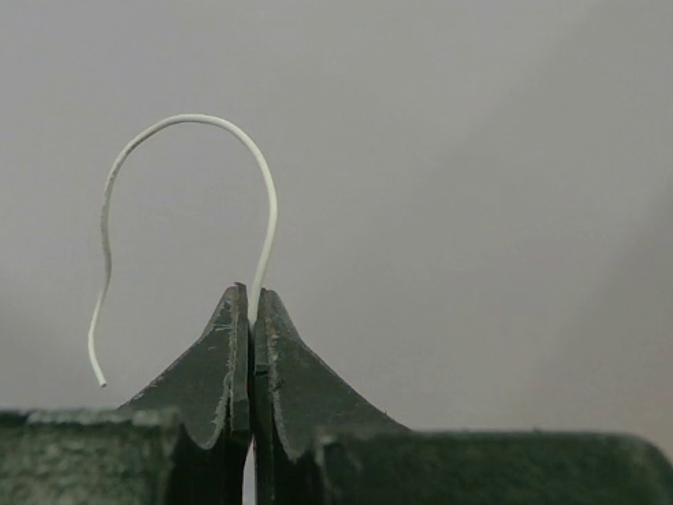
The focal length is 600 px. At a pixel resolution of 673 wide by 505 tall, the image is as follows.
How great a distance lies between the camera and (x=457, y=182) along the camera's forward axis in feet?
1.405

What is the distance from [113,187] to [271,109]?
10.6 cm

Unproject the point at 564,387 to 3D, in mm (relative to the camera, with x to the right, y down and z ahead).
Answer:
(190, 113, 534)

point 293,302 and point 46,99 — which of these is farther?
point 293,302

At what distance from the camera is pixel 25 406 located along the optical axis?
0.348m

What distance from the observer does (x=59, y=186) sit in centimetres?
31.9

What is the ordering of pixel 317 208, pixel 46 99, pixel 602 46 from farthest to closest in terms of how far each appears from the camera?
pixel 602 46 > pixel 317 208 > pixel 46 99

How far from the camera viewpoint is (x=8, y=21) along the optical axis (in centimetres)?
28.3

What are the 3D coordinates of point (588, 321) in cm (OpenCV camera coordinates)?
(20.4, 5.6, 52.1)

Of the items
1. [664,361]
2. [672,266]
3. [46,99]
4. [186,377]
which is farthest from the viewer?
[664,361]

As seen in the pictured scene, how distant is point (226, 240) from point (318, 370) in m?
0.287

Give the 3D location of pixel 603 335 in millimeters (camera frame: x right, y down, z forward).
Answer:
(221, 69, 534)

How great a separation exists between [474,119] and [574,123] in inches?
3.41

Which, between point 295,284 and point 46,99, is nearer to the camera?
point 46,99

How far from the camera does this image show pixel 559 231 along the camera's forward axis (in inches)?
18.86

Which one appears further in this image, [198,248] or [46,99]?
[198,248]

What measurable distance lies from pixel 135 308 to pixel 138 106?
12.4cm

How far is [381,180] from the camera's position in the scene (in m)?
0.404

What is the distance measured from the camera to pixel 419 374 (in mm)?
466

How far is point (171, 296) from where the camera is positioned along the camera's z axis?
1.203ft

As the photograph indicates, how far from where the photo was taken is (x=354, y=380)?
1.458ft

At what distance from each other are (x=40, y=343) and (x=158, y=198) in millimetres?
114

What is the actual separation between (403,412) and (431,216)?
155 mm
